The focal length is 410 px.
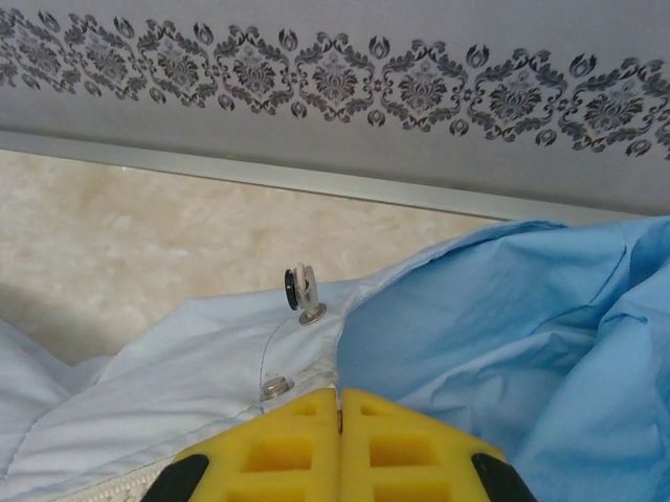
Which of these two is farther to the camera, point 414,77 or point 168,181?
point 168,181

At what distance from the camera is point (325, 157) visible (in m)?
0.349

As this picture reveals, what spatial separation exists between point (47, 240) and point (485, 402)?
33.4 cm

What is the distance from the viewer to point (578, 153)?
0.288 meters

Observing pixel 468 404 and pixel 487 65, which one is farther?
pixel 487 65

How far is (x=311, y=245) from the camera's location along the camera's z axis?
302 mm

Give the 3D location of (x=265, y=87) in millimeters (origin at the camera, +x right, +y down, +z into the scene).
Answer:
(-51, -123, 299)

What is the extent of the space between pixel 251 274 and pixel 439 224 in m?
0.141

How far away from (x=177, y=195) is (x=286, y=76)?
12.9 cm

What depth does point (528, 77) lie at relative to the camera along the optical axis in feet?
0.817

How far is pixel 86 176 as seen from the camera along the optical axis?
1.145 ft

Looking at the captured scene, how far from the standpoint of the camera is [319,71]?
10.95 inches

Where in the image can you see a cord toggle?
(297, 284)

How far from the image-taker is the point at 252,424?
0.240ft

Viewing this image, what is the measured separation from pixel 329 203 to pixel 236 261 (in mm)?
83

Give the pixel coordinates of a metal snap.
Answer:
(275,387)

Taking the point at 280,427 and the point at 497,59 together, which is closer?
the point at 280,427

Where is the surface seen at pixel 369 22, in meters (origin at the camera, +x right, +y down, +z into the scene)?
(0.020, -0.138, 0.241)

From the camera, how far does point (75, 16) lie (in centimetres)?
28.1
